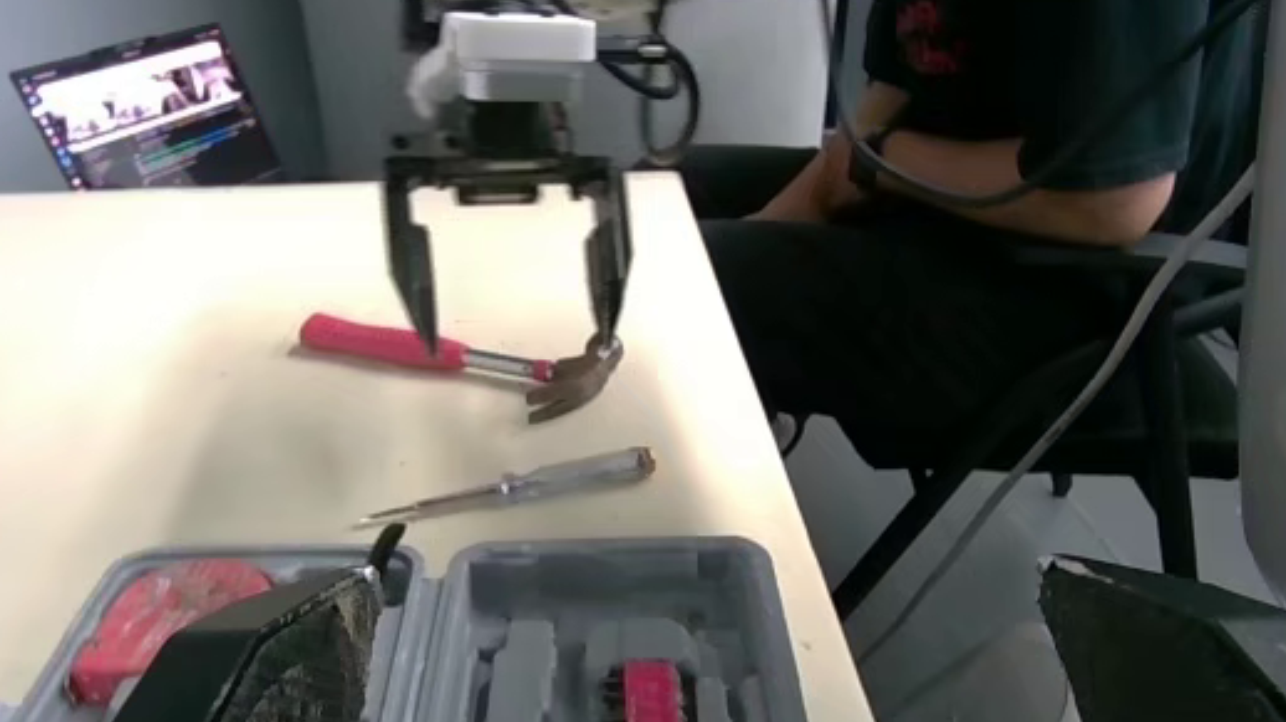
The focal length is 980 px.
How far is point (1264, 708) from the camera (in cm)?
6.8
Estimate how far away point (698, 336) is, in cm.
52.4
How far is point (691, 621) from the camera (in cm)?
33.6
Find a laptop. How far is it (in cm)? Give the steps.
Pixel: (135, 102)
Endpoints: (46, 146), (252, 99)
Apparent size = √((252 − 46)² + (146 − 99)²) = 211 px
Real size ≈ 19.2 cm
Distance from the camera = focal length × real size ÷ apparent size = 980 × 19.2 ÷ 211 = 89.2 cm
